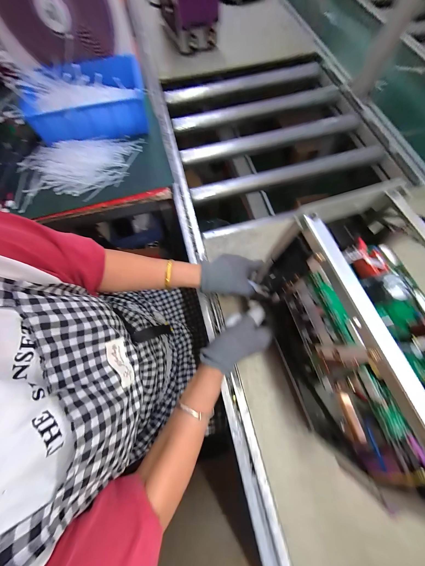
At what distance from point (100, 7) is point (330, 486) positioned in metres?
1.102

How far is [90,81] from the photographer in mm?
516

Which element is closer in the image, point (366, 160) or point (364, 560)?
point (364, 560)

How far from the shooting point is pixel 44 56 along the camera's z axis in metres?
0.512

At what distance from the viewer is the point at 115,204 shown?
0.490 meters

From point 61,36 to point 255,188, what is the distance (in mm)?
599

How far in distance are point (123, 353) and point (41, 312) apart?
0.392 feet

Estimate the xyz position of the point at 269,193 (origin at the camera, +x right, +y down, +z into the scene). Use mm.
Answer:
(220, -346, 755)

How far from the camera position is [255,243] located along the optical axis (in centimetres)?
46.3

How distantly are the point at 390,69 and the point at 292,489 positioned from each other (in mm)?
1164

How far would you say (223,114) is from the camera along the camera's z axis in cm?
64.9

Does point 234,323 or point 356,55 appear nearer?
point 234,323

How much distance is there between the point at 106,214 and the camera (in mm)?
514

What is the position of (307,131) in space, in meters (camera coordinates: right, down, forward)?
(0.306, -0.492, 0.630)

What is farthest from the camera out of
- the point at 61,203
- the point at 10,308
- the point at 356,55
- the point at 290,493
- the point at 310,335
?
the point at 356,55

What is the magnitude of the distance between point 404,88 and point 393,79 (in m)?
0.078

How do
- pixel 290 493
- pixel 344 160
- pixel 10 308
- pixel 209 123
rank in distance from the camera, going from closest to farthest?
1. pixel 10 308
2. pixel 290 493
3. pixel 344 160
4. pixel 209 123

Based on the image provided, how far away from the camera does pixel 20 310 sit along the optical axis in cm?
19.3

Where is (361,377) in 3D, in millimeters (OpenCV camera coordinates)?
(148, 94, 193)

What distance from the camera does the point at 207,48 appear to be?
0.725m

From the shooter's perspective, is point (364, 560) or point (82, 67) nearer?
point (364, 560)

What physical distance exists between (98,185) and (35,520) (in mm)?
578

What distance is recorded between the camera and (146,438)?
418 mm
